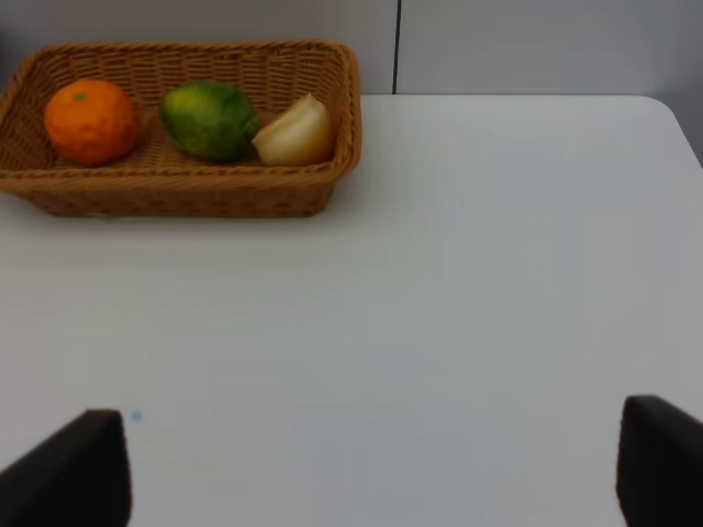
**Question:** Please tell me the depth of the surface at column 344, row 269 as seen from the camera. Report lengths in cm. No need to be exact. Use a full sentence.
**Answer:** In this image, the depth of the surface at column 344, row 269 is roughly 51 cm.

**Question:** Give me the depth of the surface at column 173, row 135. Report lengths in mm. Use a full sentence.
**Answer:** The depth of the surface at column 173, row 135 is 557 mm.

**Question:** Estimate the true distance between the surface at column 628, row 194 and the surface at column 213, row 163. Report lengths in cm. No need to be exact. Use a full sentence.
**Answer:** Going straight from the surface at column 628, row 194 to the surface at column 213, row 163 covers 36 cm.

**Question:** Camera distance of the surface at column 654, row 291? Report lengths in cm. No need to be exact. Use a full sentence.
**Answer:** The range from the camera to the surface at column 654, row 291 is 49 cm.

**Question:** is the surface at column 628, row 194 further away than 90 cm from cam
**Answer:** No.

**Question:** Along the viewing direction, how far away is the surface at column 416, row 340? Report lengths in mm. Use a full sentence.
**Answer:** The z-distance from the camera to the surface at column 416, row 340 is 459 mm.

